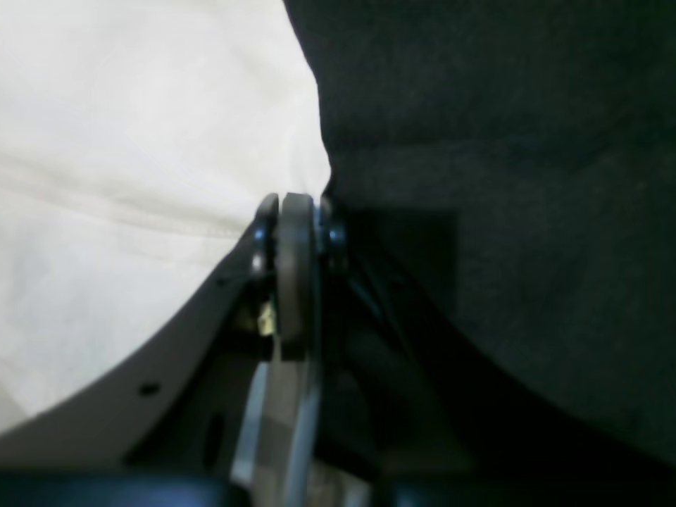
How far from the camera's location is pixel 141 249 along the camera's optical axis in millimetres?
125

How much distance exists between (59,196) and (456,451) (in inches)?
5.42

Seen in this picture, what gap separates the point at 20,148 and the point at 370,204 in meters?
0.116

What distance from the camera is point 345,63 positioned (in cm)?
11.5

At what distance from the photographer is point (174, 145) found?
0.118 m

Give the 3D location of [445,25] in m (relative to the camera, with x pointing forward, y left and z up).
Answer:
(0.113, -0.030, 0.065)

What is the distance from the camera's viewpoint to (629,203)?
122 millimetres

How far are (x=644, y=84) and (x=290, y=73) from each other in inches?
4.00

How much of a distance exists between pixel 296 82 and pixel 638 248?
0.116 m

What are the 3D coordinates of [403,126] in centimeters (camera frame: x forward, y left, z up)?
(11.8, -1.9, 3.8)

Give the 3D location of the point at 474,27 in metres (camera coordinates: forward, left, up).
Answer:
(0.113, -0.039, 0.065)

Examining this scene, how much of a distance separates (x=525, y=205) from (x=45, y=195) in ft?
0.511

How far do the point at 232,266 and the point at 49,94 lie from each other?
0.092 meters

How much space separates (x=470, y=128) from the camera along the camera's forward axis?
118mm

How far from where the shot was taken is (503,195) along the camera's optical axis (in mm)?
122

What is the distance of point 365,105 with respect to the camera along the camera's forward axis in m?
0.117

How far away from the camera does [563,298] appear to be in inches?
5.02

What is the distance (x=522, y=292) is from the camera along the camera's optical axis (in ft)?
0.418
